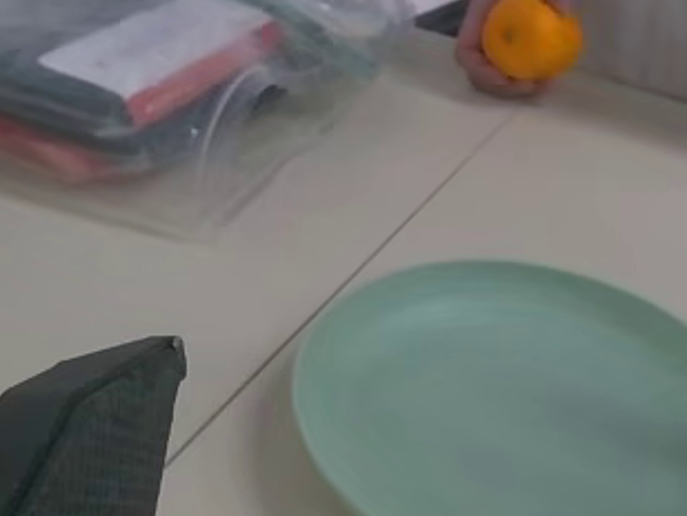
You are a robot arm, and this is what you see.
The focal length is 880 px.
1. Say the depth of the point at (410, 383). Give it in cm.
37.4 cm
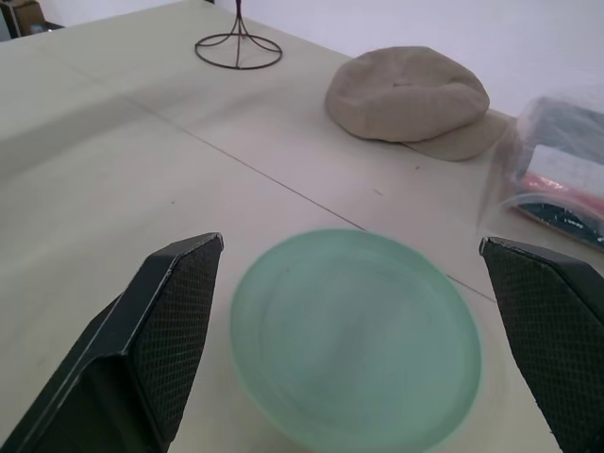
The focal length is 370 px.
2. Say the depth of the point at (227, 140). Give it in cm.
47.8 cm
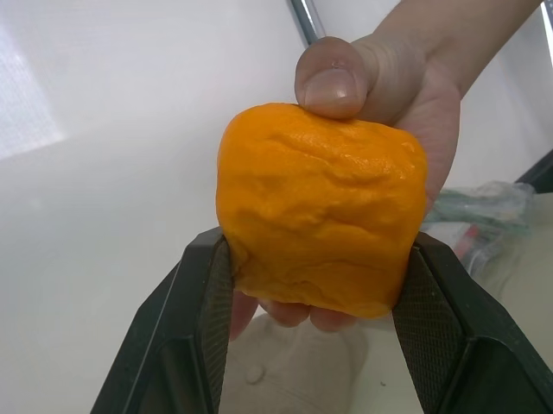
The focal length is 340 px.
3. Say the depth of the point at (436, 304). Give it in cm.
7.0 cm
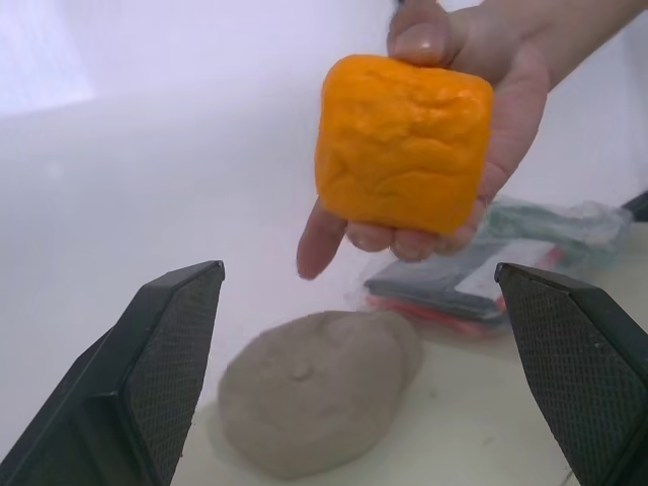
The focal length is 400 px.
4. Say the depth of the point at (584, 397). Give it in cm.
7.1 cm
